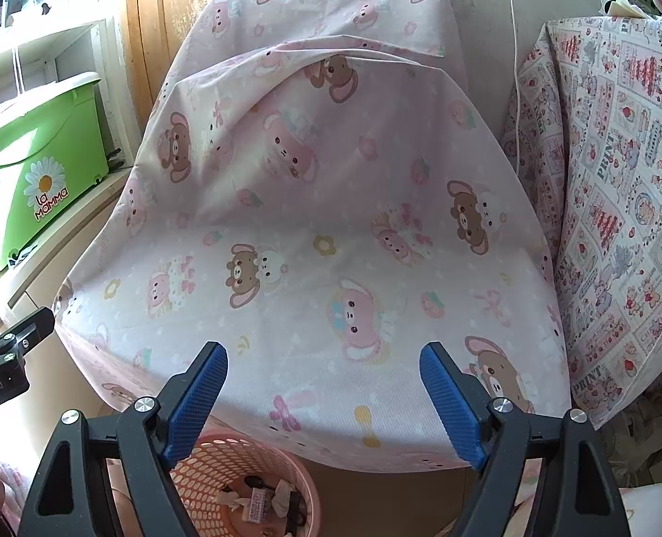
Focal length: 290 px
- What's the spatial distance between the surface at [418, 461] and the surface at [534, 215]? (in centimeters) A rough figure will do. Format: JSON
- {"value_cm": 29}
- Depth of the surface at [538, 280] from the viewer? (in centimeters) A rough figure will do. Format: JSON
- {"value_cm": 26}
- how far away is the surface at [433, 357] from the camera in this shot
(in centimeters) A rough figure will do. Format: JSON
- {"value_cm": 10}
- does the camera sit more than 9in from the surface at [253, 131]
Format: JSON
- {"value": true}
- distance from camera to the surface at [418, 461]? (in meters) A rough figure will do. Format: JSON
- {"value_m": 0.18}
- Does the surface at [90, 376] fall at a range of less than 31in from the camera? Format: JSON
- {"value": true}
